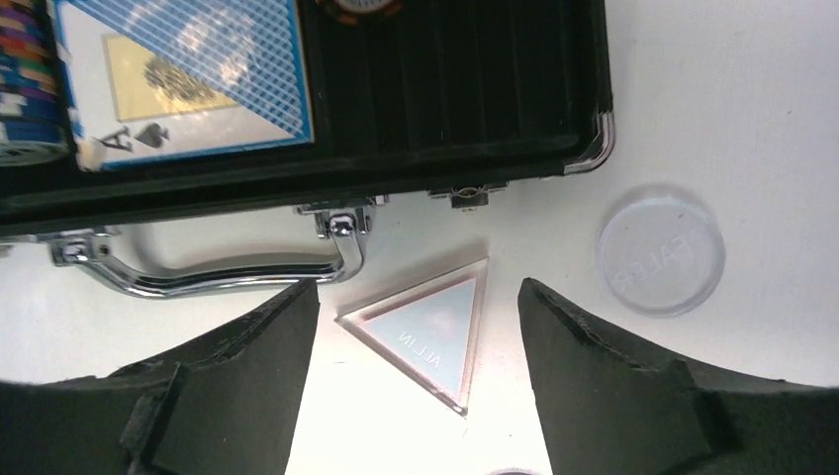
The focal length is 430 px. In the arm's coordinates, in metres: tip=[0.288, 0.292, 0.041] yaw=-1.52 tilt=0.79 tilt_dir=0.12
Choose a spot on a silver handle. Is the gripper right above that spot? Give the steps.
Silver handle: pixel (79, 249)
Going straight down, the gripper lands at: (424, 268)
Offset right in the image: about -0.130 m
Offset up in the image: about 0.011 m
Image right, in the arm's axes = (cos(yaw), sin(yaw)) = (cos(-1.52), sin(-1.52)) = (0.051, -0.999)
Image up, in the arm's axes = (-sin(yaw), cos(yaw)) = (0.999, 0.051)
Move = offset right * image right + offset up * image up = -0.130 * (0.051, -0.999) + 0.011 * (0.999, 0.051) = (0.004, 0.130) m
Goal = tip + move = (0.288, 0.292) + (0.004, 0.130) = (0.292, 0.422) m
Distance to move = sqrt(0.004^2 + 0.130^2) = 0.130 m
Lined up (within 0.02 m)? 0.130 >= 0.02, so no
